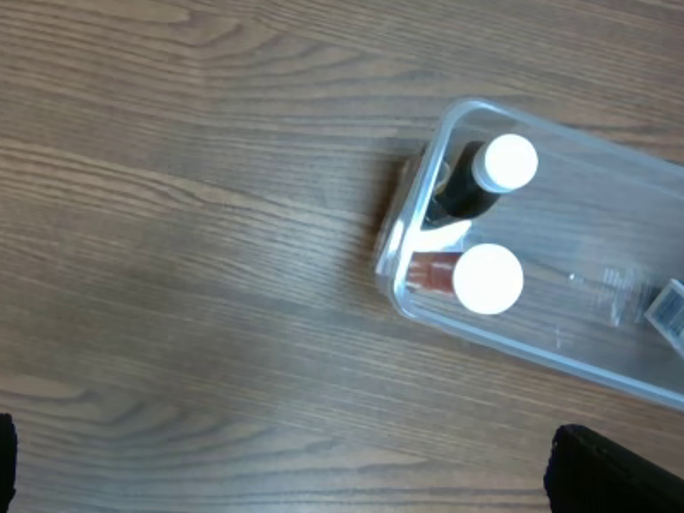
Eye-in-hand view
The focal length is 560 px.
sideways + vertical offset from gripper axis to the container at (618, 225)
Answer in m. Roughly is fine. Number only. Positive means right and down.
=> [0.26, 0.10]
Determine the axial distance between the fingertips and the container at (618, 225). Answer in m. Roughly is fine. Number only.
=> 0.32
